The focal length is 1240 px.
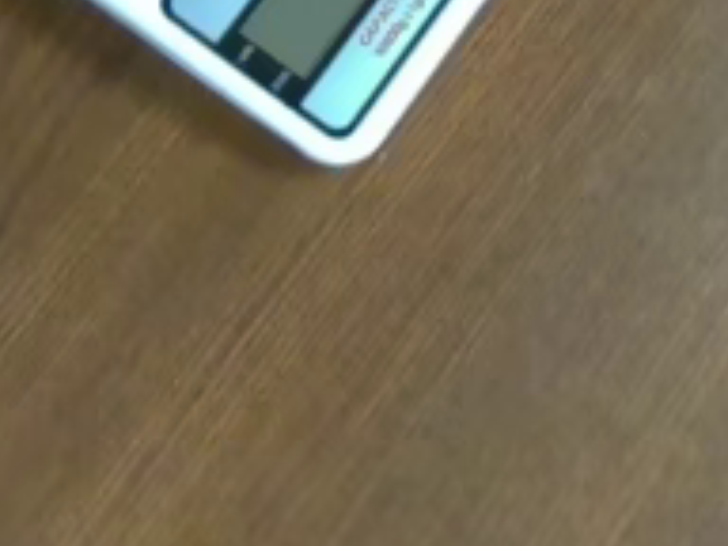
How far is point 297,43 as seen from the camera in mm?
297

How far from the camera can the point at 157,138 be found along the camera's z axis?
0.313 m

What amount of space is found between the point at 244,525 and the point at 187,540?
14 millimetres

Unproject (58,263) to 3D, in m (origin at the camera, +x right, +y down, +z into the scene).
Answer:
(-0.074, -0.003, 0.310)

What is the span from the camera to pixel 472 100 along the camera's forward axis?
1.033 ft

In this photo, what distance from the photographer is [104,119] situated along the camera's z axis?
31.3 centimetres

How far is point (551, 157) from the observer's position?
314 millimetres

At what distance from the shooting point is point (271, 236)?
1.022 feet

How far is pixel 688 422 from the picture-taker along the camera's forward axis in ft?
1.016

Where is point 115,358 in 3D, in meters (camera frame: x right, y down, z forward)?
(-0.060, 0.020, 0.309)

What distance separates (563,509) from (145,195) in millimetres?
129

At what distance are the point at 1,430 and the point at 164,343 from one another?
0.043 m

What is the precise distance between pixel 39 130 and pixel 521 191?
0.122m

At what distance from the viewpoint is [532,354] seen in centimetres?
31.0

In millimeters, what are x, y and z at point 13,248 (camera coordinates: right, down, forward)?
(-85, -7, 310)

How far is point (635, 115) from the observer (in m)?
0.315

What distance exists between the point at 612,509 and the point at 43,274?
0.151 metres
